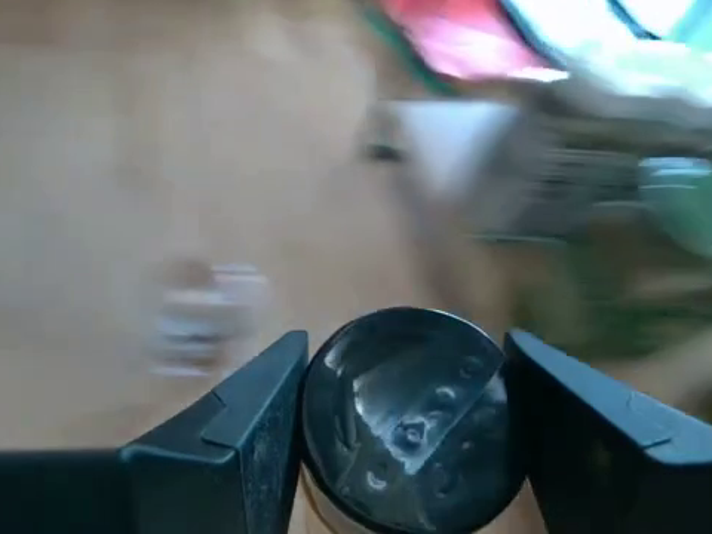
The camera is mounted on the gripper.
* **the spot at pixel (378,344) depth value (centimeters):** 9
* **distance between the spot at pixel (392,417) and the spot at pixel (321,178) (centimeters):** 26
* **further back: the spot at pixel (321,178) or the spot at pixel (626,248):** spot at pixel (321,178)
* **the spot at pixel (447,355) depth value (centimeters):** 9
* **the spot at pixel (509,149) camera range (centimeters):** 24
